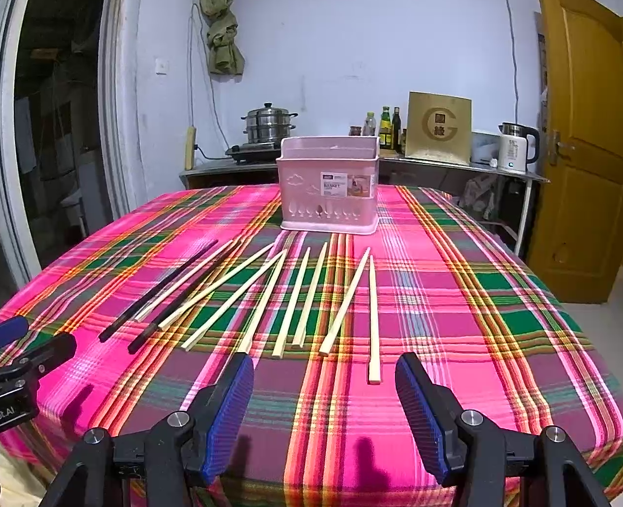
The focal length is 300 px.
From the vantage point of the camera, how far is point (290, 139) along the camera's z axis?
1.571ft

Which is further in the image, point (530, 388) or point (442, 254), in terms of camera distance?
point (442, 254)

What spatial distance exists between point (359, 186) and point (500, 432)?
378 millimetres

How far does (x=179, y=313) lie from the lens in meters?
0.265

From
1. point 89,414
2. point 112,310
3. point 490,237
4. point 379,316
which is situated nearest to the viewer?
point 89,414

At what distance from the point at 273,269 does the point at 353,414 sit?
20.6cm

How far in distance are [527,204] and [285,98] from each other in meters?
1.458

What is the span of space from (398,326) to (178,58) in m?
1.676

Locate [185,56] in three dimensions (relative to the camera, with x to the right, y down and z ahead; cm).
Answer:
(-68.0, -108.4, 128.2)

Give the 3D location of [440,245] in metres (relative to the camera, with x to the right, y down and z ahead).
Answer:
(0.176, -0.014, 0.388)

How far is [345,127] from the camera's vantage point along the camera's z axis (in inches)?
65.56

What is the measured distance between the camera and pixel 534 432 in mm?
124

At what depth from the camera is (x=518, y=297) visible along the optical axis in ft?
0.862

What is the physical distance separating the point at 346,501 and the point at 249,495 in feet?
0.175

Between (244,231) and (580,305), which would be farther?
(580,305)

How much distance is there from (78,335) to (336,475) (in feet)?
0.903

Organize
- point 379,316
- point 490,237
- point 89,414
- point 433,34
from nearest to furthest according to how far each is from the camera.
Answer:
point 89,414 < point 379,316 < point 490,237 < point 433,34

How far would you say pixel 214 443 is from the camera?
0.065 metres

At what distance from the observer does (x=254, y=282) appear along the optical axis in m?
0.317

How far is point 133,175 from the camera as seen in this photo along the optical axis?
1195 millimetres

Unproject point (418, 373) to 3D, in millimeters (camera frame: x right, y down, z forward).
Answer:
(37, 40, 93)

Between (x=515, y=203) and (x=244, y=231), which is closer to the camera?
(x=244, y=231)

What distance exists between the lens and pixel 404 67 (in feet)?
4.756
